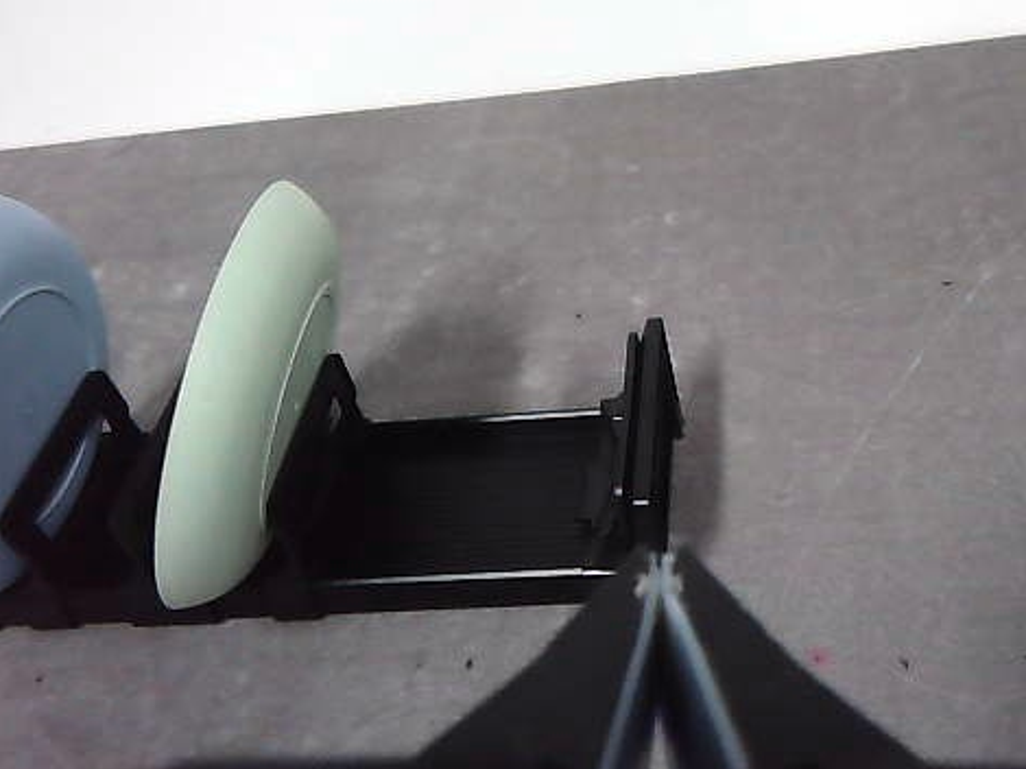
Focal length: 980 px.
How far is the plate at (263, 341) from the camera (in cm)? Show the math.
True size ≈ 17.7 cm
Opposite edges: (176, 607), (309, 198)
Size in the image = sqrt((309 - 176)^2 + (607 - 198)^2) = 430 px
Depth = focal length * true size / size in the image = 980 * 17.7 / 430 = 40.3 cm
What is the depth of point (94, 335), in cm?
51.5
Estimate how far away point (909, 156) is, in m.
0.688
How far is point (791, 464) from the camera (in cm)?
51.2
